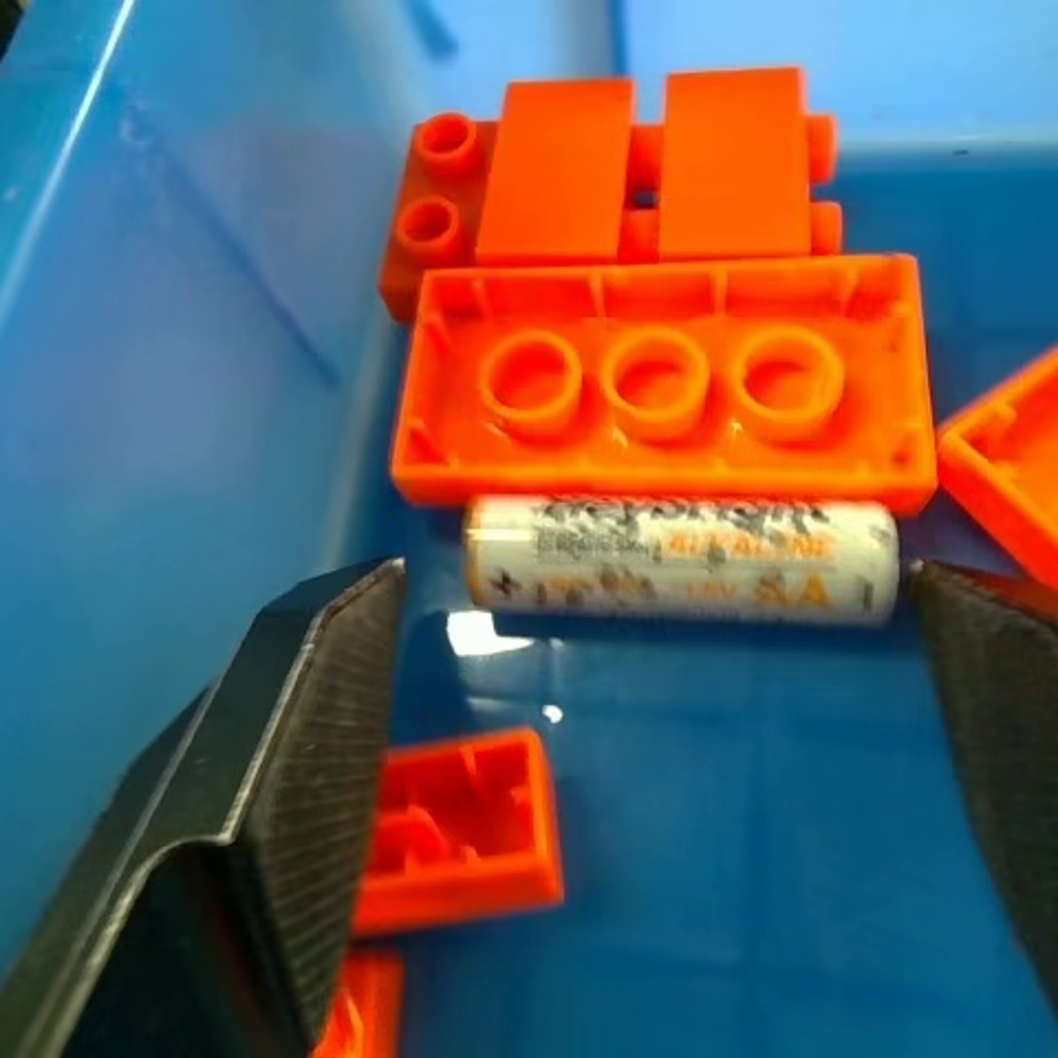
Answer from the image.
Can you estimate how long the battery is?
0.052 metres
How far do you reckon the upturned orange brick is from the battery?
0.020 metres
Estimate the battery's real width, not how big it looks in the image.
0.014 metres
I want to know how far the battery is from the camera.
0.104 metres
